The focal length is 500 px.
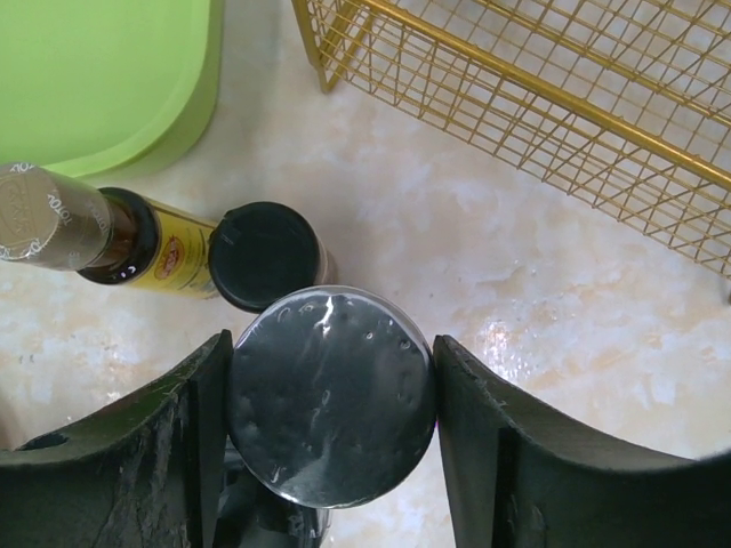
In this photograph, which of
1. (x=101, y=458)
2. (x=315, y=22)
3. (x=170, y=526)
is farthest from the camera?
(x=315, y=22)

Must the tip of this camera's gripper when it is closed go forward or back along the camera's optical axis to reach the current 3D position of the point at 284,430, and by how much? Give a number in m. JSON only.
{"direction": "back", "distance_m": 0.022}

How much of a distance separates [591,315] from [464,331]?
70 millimetres

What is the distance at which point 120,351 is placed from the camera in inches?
11.06

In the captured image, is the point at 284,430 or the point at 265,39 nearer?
the point at 284,430

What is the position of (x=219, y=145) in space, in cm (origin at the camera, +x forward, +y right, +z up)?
(28.7, -8.6, 7.5)

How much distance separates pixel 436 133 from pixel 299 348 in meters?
0.194

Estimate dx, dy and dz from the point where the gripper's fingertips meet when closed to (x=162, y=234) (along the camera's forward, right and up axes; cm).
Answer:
(3.6, -6.8, 3.6)

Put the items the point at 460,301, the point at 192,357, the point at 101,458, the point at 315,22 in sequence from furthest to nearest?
the point at 460,301
the point at 315,22
the point at 192,357
the point at 101,458

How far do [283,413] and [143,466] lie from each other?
0.190 ft

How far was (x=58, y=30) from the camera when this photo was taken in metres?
0.294

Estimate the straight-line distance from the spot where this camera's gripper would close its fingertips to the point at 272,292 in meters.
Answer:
0.039

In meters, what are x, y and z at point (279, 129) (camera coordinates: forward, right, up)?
(0.287, -0.051, 0.084)

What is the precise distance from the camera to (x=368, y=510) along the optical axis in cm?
27.0

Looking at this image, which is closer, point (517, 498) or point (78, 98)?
point (517, 498)

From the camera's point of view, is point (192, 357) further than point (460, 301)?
No

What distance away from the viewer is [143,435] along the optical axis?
75 mm

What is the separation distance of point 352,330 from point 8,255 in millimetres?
96

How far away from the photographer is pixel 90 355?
281mm

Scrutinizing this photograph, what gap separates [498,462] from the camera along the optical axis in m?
0.082

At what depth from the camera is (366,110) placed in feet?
0.939

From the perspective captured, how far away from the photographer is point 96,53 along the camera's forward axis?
0.292 m

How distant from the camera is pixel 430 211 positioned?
0.281 metres

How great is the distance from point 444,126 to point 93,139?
0.207 metres

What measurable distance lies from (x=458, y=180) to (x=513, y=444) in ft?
0.729

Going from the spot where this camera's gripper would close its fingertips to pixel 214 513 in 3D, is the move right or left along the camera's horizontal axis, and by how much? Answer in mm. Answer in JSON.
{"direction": "left", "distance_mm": 25}

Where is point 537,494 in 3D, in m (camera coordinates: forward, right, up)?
(0.066, 0.023, -0.030)
